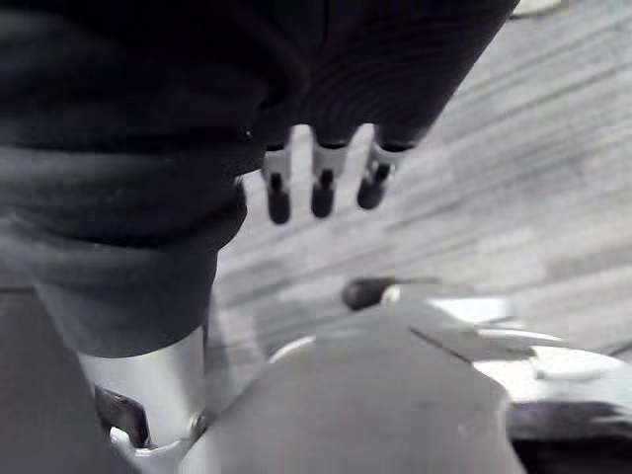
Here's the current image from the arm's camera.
[INFO] 3D distance between the spot at (554,289) and the spot at (587,270): 5.5 centimeters
[INFO] closer to viewer the spot at (568,226) vs the spot at (176,460): The spot at (176,460)
[INFO] estimated depth of the spot at (121,279): 5.3 centimeters
[INFO] the spot at (554,289) camera range: 48.6 centimeters
[INFO] distance to the spot at (252,354) minus distance to the spot at (587,270): 22.1 centimeters
[INFO] measured distance the spot at (550,150) to the spot at (121,279): 63.2 centimeters
